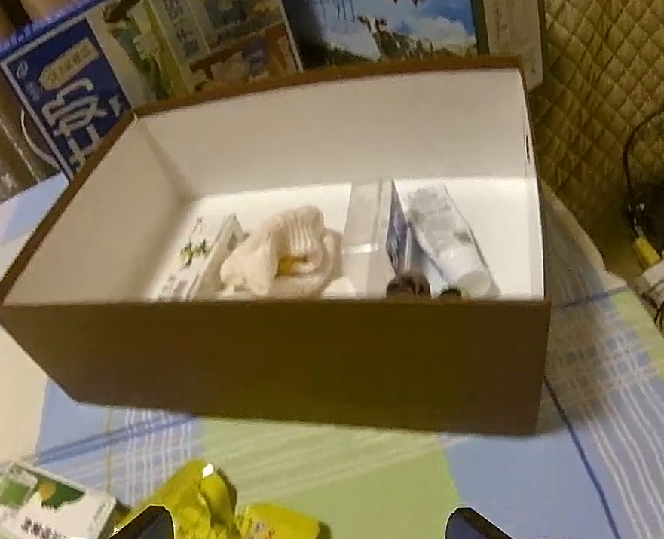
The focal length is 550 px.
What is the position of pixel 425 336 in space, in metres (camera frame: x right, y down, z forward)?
(0.042, 0.030, 0.253)

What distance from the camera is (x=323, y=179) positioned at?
0.513 m

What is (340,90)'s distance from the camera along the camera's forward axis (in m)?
0.440

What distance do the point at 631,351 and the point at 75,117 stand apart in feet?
1.682

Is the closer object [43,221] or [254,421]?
[254,421]

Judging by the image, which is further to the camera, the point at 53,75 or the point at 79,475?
the point at 53,75

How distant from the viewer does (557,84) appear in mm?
660

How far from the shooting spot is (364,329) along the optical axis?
258 mm

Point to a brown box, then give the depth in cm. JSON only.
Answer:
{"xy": [296, 365], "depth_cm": 29.3}

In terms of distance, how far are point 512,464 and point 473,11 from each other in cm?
36.0

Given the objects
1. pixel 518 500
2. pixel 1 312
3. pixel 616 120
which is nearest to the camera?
pixel 518 500

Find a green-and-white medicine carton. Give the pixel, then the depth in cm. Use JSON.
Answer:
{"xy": [47, 505], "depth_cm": 31.0}

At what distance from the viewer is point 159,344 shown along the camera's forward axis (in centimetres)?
30.8

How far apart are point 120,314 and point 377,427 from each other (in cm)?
16.3

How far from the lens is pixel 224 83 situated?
56.5 centimetres

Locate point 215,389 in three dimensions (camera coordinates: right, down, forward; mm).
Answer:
(-71, 72, 334)

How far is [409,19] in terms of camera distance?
49.3 centimetres

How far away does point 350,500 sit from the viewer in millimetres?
301

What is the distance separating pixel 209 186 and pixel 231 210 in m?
0.039
